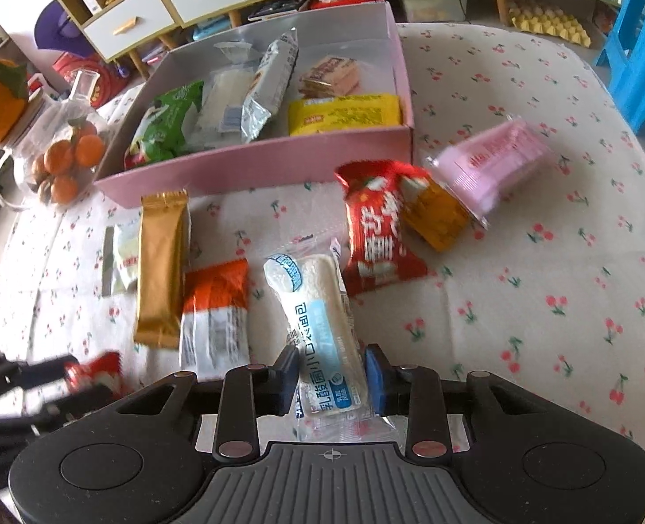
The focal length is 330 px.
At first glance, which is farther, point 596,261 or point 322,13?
point 322,13

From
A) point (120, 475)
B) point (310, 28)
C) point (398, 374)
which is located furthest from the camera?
point (310, 28)

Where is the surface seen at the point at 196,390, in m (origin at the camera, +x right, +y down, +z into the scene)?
(-0.035, 0.035, 0.083)

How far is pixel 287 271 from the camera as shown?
0.507ft

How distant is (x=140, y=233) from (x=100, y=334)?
0.302 ft

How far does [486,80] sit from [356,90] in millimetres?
115

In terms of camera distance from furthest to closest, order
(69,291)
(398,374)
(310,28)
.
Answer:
(310,28), (69,291), (398,374)

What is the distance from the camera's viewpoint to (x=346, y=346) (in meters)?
0.134

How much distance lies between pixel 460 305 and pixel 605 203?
135 mm

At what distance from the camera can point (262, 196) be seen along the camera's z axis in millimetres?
228

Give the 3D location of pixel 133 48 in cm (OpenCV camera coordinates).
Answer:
(-70.3, -79.2, 88.1)

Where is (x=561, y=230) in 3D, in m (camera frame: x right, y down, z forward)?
(0.147, -0.021, 0.166)

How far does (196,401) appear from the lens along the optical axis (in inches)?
3.13

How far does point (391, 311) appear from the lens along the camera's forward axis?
0.174 m

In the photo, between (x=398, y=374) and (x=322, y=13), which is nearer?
(x=398, y=374)

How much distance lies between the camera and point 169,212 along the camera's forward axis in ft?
0.662

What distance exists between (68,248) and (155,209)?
0.552 ft

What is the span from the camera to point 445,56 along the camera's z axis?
0.830 feet

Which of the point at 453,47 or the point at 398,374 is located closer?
the point at 398,374

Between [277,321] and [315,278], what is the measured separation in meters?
0.052

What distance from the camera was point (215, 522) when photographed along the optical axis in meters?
0.037

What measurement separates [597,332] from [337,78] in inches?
9.97

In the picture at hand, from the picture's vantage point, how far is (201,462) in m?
0.050
